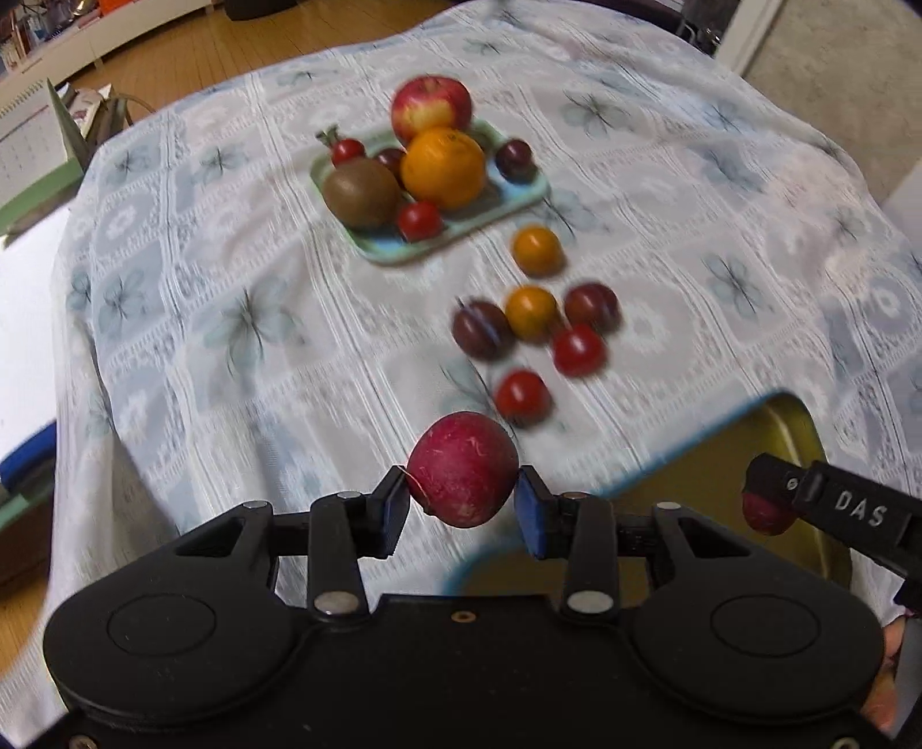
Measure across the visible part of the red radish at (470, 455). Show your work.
Actual span ≈ 3.7 cm
Opposite edges: (436, 517), (491, 419)
Span in the image = √((491 − 436)² + (517 − 419)²) = 112 px
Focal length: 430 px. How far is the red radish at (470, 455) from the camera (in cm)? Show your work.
Depth = focal length × actual span ÷ span in the image = 430 × 3.7 ÷ 112 = 14.2 cm
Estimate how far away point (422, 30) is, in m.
0.572
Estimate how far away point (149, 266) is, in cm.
30.5
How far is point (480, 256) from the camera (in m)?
0.318
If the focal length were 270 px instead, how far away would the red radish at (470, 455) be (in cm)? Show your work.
Depth = focal length × actual span ÷ span in the image = 270 × 3.7 ÷ 112 = 8.9 cm
